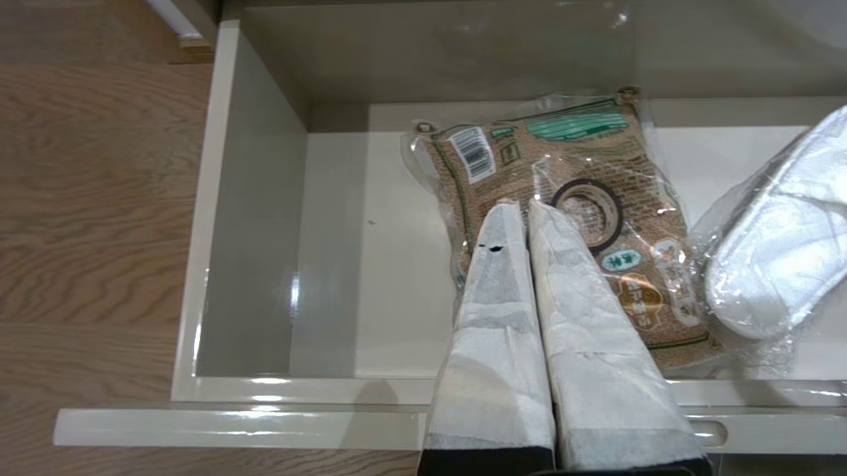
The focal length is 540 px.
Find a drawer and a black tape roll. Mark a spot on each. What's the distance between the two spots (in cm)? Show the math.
Drawer: at (317, 307), depth ≈ 49.5 cm
Black tape roll: at (583, 188), depth ≈ 45.6 cm
Difference in the image plane ≈ 26.0 cm
Depth difference = 49.5 - 45.6 = 3.9 cm
Straight-line distance = √(difference in the image plane² + depth difference²) = √(26.0² + 3.9²) = 26.3 cm
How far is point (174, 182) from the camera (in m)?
0.975
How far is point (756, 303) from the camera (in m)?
0.434
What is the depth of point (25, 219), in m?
0.984
